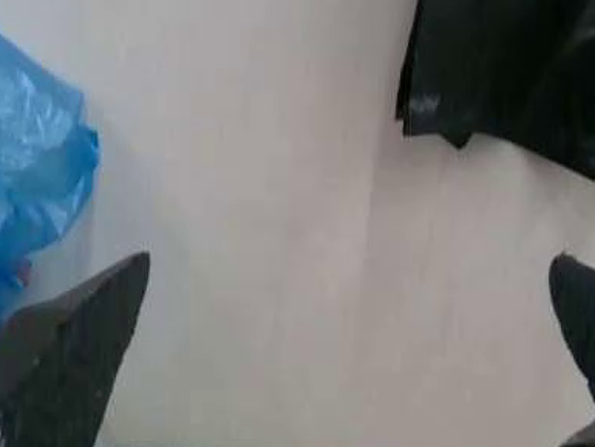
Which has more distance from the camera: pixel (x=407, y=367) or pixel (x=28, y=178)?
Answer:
pixel (x=407, y=367)
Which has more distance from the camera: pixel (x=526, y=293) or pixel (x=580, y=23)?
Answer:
pixel (x=526, y=293)
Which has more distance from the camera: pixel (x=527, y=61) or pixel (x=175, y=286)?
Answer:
pixel (x=175, y=286)
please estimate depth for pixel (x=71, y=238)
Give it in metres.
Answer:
0.524 m
